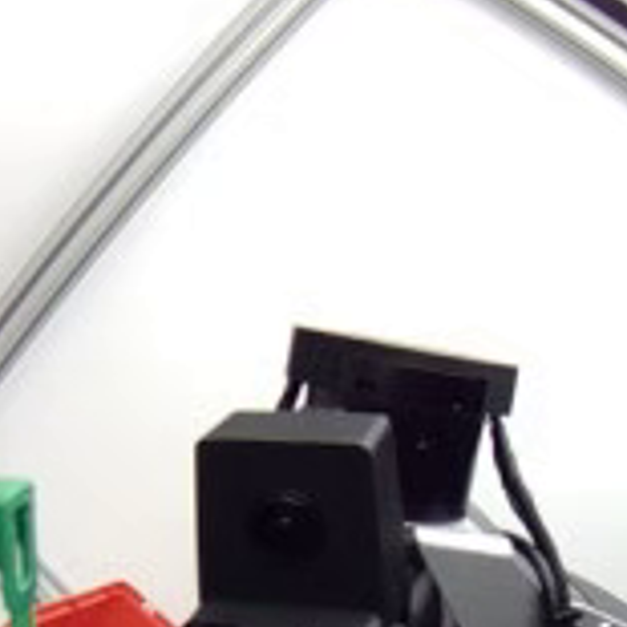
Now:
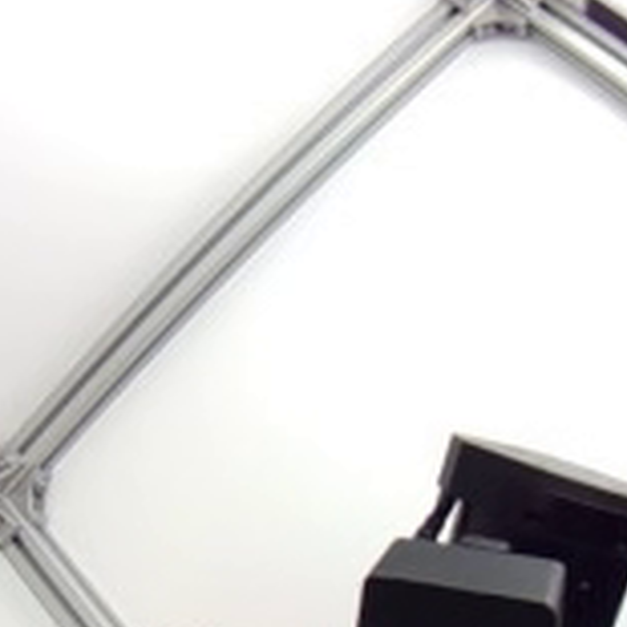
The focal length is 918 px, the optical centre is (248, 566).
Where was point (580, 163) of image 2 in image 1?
[474, 77]
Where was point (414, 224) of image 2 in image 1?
[311, 150]
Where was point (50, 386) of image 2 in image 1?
out of view
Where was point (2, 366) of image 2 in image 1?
out of view
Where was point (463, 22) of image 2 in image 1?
out of view
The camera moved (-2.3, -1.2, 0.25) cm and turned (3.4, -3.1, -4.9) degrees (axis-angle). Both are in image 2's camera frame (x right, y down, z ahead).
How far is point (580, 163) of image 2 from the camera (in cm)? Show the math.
In image 1: (474, 77)
Lens distortion: too large to triangulate
Estimated depth ≈ 76.3 cm
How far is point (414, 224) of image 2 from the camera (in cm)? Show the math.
In image 1: (311, 150)
Lens distortion: too large to triangulate
Estimated depth ≈ 81.5 cm
